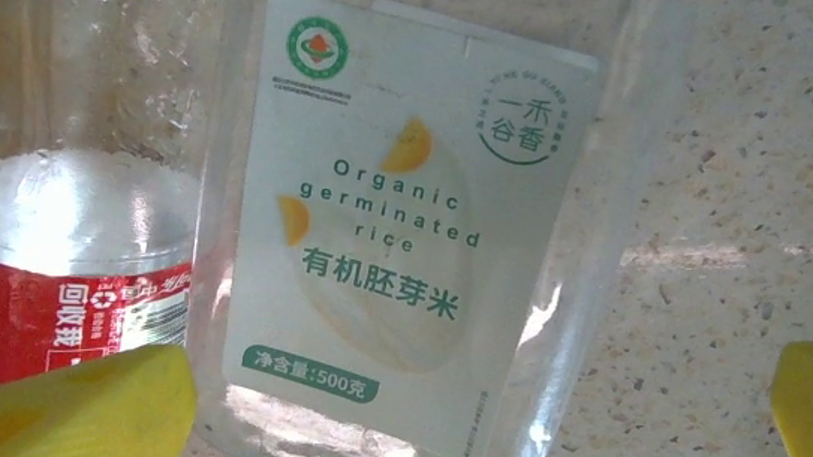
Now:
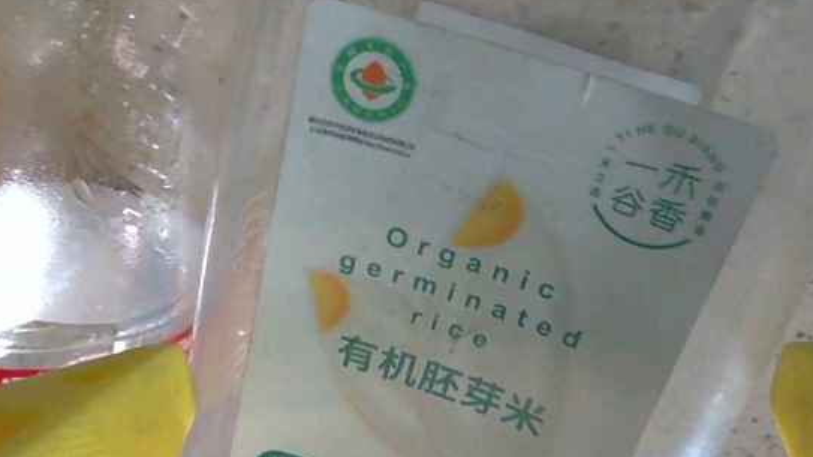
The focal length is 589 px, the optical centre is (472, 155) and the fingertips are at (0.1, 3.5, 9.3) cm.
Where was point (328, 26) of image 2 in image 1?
[283, 9]
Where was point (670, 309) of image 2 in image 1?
[542, 213]
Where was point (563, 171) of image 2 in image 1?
[456, 110]
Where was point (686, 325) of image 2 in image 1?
[551, 222]
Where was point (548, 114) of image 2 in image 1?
[442, 67]
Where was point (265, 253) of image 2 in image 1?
[245, 185]
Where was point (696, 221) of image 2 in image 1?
[551, 141]
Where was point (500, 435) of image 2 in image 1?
[427, 322]
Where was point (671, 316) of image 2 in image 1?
[541, 216]
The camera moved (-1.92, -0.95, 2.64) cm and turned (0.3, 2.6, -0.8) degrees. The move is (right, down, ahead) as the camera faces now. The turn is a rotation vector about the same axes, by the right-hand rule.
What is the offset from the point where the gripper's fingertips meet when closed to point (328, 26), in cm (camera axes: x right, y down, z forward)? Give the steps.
Same point in image 1: (283, 9)
Lens distortion: small
Corrected for the turn = (283, 9) rotated by (-0.3, -2.6, 0.8) degrees = (255, 7)
Disparity in x = 255 - 328 = -73 px
Pixels from centre = 255 - 472 = -217 px
Depth = (focal length × move right - pixels from centre × move ahead) / disparity = (589 × (-1.92) - (-217) × 2.64) / (-73) = (-1130.88 - (-572.88)) / (-73) = -558 / (-73) = 7.6 cm
Right of the camera = (x - centre x) × depth / focal length = (328 - 472) × 7.6 / 589 = -1.9 cm
Down from the camera = (y - centre y) × depth / focal length = (26 - 155) × 7.6 / 589 = -1.7 cm
Offset = (right, down, depth) - fingertips = (-1.9, -1.7, 7.6) - (0.1, 3.5, 9.3) = (-2.0, -5.2, -1.7) cm
Would the fingertips close on that exact spot? no
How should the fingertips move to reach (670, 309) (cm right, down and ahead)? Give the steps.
Same point in image 1: (542, 213)
Lens distortion: small
Corrected for the turn = (542, 213) rotated by (-0.3, -2.6, 0.8) degrees = (514, 217)
Disparity in x = 514 - 670 = -156 px
Pixels from centre = 514 - 472 = 42 px
Depth = (focal length × move right - pixels from centre × move ahead) / disparity = (589 × (-1.92) - 42 × 2.64) / (-156) = (-1130.88 - 110.88) / (-156) = -1241.76 / (-156) = 8.0 cm
Right of the camera = (x - centre x) × depth / focal length = (670 - 472) × 8.0 / 589 = 2.7 cm
Down from the camera = (y - centre y) × depth / focal length = (309 - 155) × 8.0 / 589 = 2.1 cm
Offset = (right, down, depth) - fingertips = (2.7, 2.1, 8.0) - (0.1, 3.5, 9.3) = (2.6, -1.4, -1.3) cm
Would the fingertips close on that exact spot? maybe
